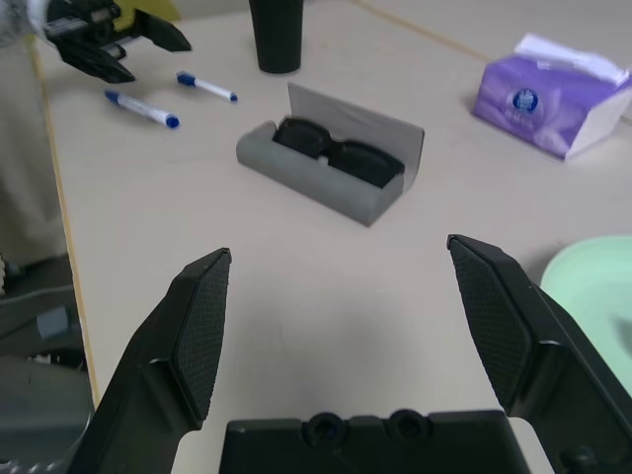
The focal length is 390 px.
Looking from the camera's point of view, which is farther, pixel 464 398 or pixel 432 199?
pixel 432 199

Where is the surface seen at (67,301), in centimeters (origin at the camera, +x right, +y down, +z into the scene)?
(-72.7, 18.8, 114.6)

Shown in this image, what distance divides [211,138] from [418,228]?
0.245 metres

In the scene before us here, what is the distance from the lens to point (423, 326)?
0.260 meters

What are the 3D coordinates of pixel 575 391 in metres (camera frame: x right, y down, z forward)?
(0.051, 0.030, 0.075)

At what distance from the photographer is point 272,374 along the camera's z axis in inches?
9.27

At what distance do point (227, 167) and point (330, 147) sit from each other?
10.4 cm

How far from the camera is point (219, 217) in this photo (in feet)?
1.098

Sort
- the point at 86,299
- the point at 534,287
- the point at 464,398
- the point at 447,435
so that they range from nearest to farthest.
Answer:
the point at 447,435 < the point at 534,287 < the point at 464,398 < the point at 86,299

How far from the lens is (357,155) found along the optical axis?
14.23 inches

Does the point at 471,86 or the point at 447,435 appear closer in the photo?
the point at 447,435

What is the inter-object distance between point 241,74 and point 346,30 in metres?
0.254

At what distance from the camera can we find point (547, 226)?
33.0 cm

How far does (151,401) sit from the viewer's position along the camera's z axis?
7.8 centimetres

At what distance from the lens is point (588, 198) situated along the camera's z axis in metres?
0.356

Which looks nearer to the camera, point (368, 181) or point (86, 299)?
point (86, 299)

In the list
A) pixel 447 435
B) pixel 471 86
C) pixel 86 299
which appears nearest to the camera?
pixel 447 435

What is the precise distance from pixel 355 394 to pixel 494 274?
153mm

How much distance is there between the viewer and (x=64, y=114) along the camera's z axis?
46.3cm

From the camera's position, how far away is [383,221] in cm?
33.3

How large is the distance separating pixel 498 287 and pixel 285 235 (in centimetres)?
23.4

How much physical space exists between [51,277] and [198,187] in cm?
112.4

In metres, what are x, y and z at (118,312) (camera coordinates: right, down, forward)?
(-0.133, 0.051, 0.266)
